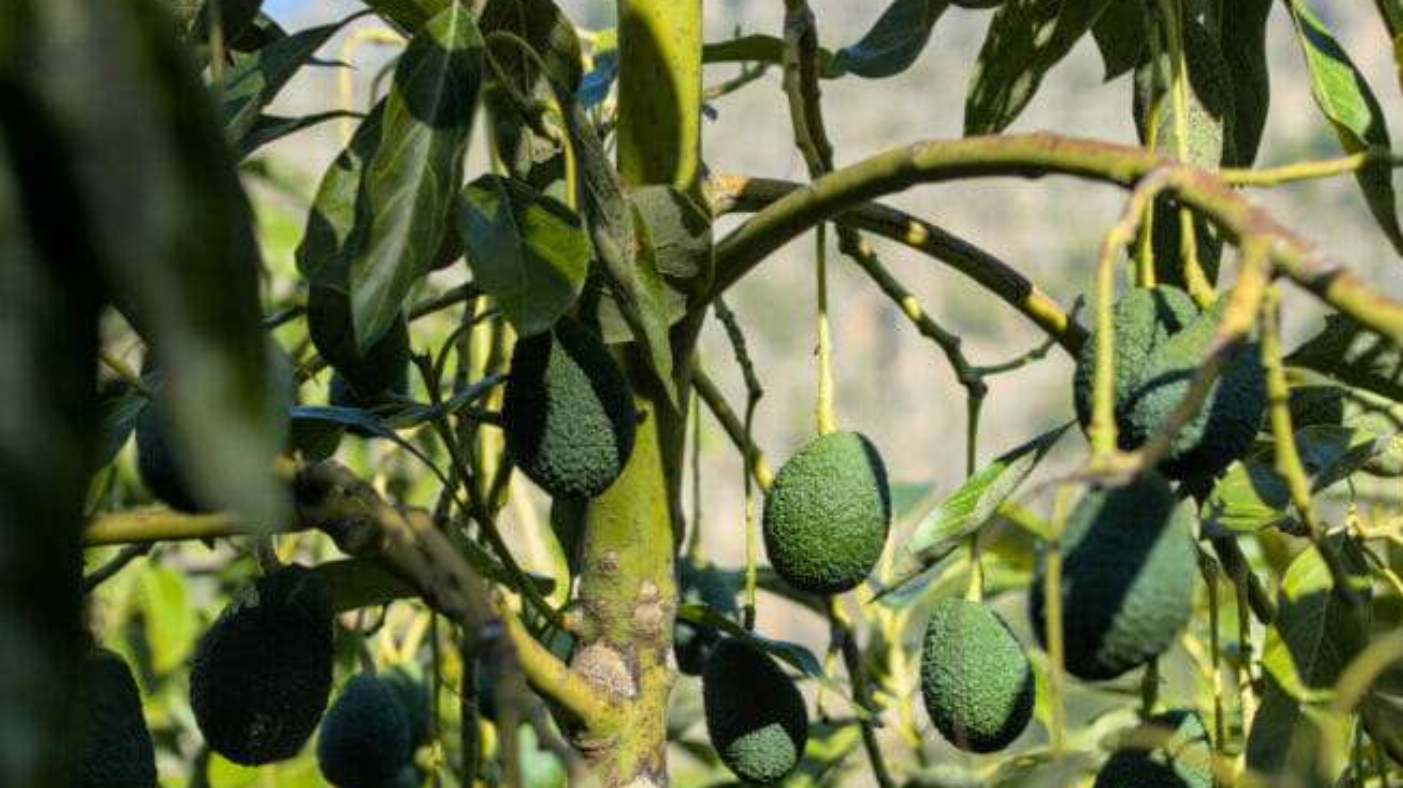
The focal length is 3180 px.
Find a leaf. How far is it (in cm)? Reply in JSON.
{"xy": [413, 166], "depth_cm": 142.3}
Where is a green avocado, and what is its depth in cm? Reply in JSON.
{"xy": [104, 763], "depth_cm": 149.2}
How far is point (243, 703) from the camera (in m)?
1.547
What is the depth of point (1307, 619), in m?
1.578
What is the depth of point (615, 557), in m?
1.621
